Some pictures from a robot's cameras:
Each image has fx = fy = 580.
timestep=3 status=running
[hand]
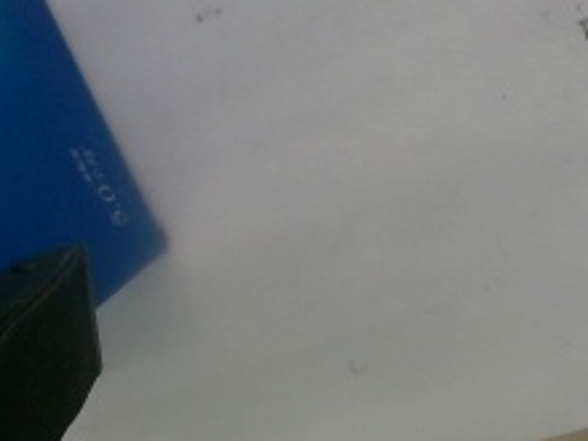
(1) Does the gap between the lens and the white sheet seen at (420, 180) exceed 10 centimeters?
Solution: yes
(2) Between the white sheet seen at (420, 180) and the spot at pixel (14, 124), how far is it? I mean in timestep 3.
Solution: 15.1 centimeters
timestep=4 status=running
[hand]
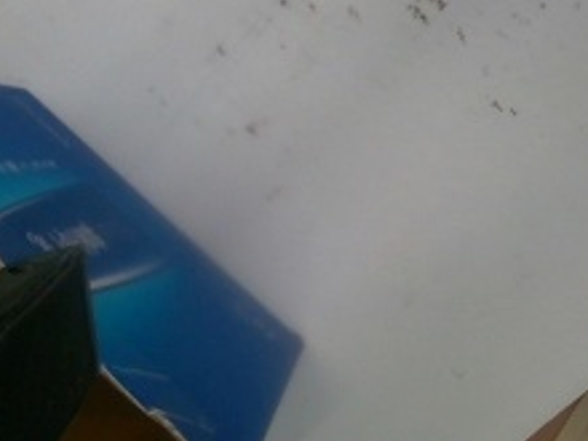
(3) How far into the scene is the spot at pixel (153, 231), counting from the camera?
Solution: 34.4 centimeters
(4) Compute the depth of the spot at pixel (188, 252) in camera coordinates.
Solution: 35.7 centimeters
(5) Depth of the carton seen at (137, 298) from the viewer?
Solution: 27.0 centimeters
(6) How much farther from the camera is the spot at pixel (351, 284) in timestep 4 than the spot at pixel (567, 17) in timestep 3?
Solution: 15.1 centimeters
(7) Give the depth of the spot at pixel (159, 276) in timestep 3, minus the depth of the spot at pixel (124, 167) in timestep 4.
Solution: -11.5 centimeters
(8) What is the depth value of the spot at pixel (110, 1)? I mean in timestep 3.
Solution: 23.3 centimeters
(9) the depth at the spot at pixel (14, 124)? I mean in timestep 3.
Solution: 18.4 centimeters
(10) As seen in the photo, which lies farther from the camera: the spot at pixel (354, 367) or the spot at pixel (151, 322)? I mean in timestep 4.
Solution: the spot at pixel (354, 367)
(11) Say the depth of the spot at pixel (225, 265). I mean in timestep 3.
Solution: 25.6 centimeters
